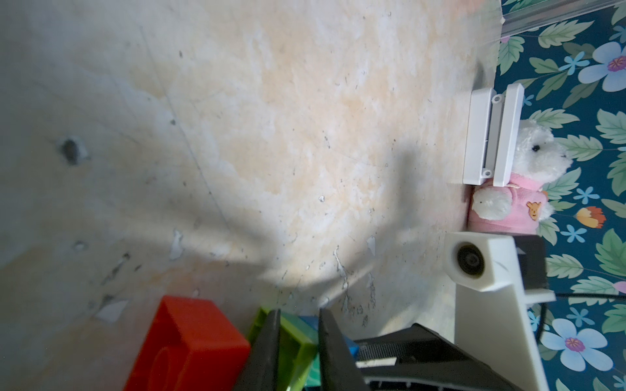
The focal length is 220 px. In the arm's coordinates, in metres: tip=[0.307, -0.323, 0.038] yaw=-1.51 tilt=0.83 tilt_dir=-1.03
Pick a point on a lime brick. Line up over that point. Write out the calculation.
Lime brick: pixel (300, 352)
Going straight down, the gripper lands at: (301, 320)
Gap right in the picture ~ -0.009 m
Gap up in the picture ~ -0.003 m
Picture right, in the arm's axes = (cos(yaw), sin(yaw)) = (cos(-1.51), sin(-1.51)) = (0.061, -0.998)
Picture up, in the arm's axes = (-sin(yaw), cos(yaw)) = (0.998, 0.061)
Move = gap right * picture right + gap up * picture up = -0.009 * (0.061, -0.998) + (-0.003) * (0.998, 0.061) = (-0.004, 0.009) m
Target = tip + move = (0.307, -0.323) + (-0.004, 0.009) = (0.303, -0.314) m
Distance to move = sqrt((-0.004)**2 + 0.009**2) = 0.010 m
Lined up to begin with (within 0.02 m)? 0.010 < 0.02, so yes
